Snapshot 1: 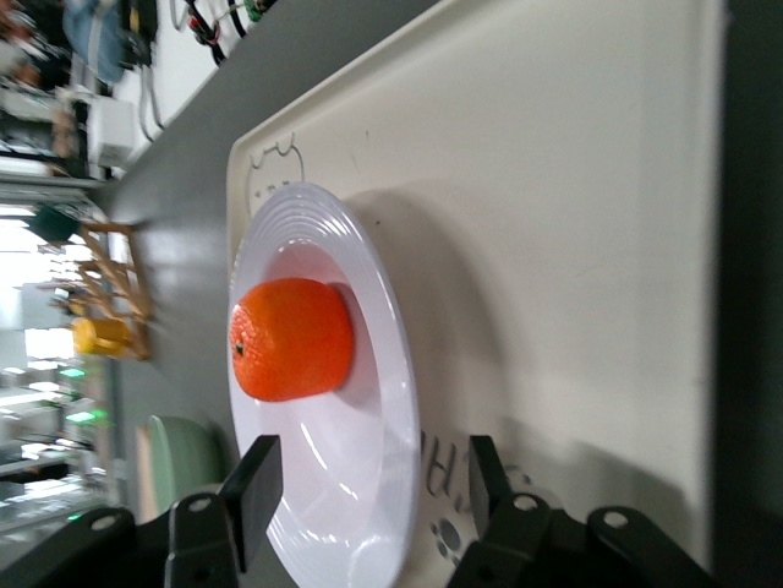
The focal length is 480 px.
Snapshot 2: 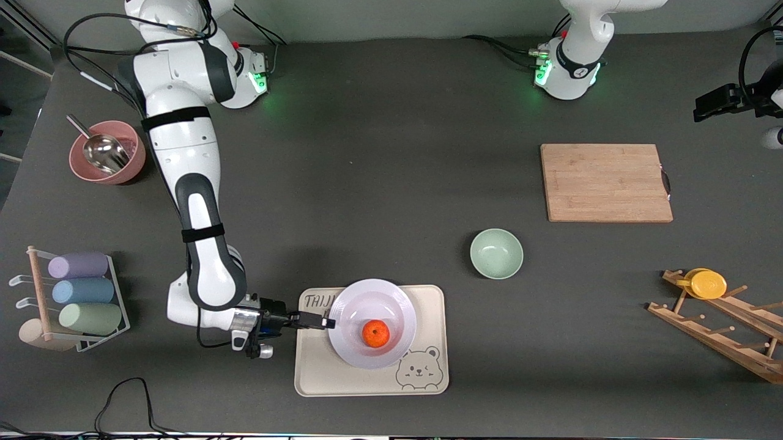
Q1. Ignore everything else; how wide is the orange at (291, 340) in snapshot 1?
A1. 2.5 inches

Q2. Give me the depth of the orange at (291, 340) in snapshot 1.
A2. 9.2 inches

